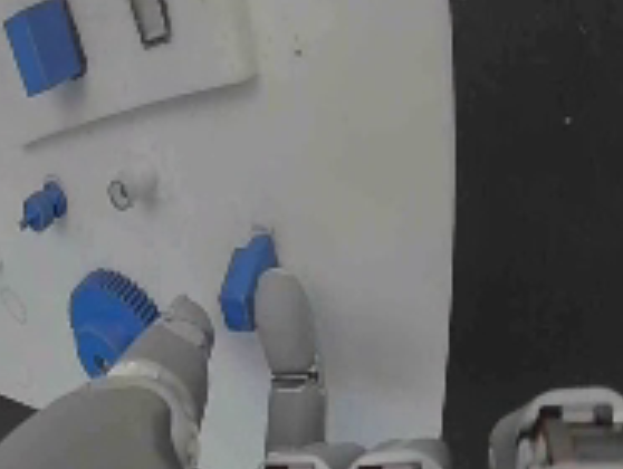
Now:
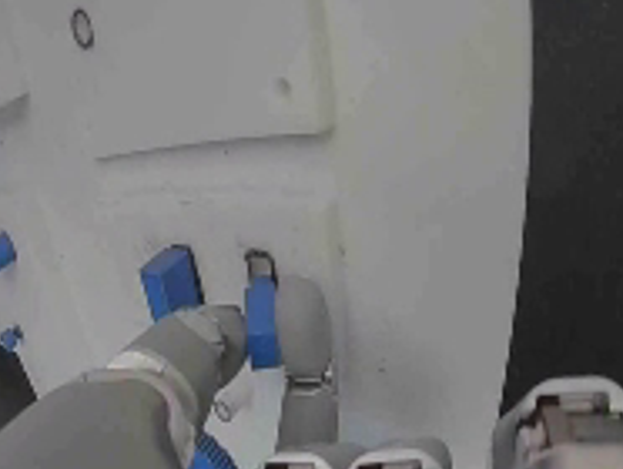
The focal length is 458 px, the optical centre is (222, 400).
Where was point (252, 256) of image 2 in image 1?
out of view
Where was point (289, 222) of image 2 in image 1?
out of view
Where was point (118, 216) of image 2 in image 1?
out of view
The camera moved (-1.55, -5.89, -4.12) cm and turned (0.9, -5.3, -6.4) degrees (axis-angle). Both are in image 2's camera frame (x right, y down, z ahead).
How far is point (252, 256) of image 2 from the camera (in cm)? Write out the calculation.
Same point in image 1: out of view, so can't triangulate
Depth by eye ~ 14.4 cm
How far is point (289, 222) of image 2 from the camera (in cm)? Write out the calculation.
Same point in image 1: out of view, so can't triangulate
Depth by eye ~ 12.9 cm
